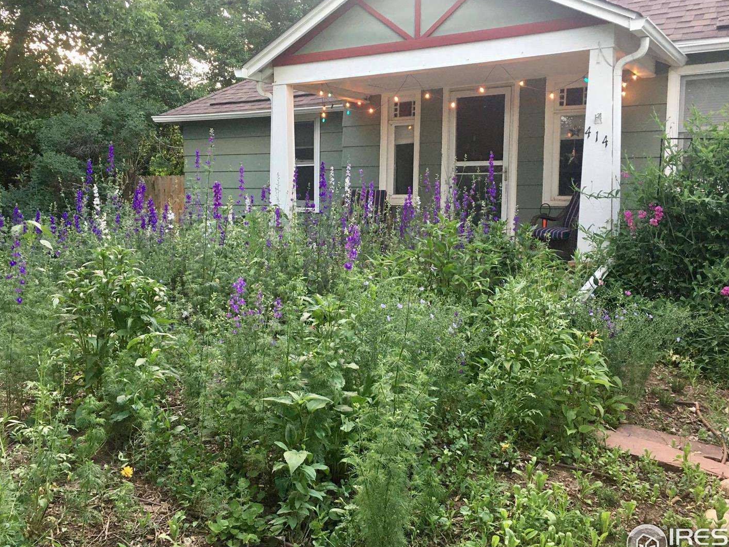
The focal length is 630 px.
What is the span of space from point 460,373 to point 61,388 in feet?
6.99

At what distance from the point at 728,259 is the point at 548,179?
3.56 metres

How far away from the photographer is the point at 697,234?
5.22 meters

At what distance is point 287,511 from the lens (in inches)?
97.2

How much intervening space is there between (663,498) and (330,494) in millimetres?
1588

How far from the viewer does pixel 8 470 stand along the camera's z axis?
2.48 meters

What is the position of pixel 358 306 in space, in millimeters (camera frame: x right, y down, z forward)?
(-31, 170, 3201)

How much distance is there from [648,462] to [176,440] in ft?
7.66

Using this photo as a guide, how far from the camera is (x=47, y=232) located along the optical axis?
13.2ft

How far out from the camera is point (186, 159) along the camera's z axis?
41.5 ft

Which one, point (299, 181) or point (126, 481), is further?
point (299, 181)

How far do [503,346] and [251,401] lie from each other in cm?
152

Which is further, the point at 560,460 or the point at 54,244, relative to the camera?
the point at 54,244

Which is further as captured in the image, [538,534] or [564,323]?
[564,323]

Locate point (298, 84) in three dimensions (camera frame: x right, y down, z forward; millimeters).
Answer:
(-860, -2458, 8115)

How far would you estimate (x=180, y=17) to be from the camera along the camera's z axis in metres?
21.0

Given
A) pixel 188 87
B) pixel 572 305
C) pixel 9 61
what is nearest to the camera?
pixel 572 305

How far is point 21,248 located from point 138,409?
253cm

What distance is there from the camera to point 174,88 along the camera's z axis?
65.6 feet

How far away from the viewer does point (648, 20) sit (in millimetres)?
5610

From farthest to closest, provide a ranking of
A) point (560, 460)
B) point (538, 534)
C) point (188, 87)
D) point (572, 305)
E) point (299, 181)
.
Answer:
1. point (188, 87)
2. point (299, 181)
3. point (572, 305)
4. point (560, 460)
5. point (538, 534)

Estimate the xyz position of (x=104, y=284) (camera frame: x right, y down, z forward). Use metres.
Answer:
(-1.32, 0.06, 3.19)

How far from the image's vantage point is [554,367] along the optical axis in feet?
11.1
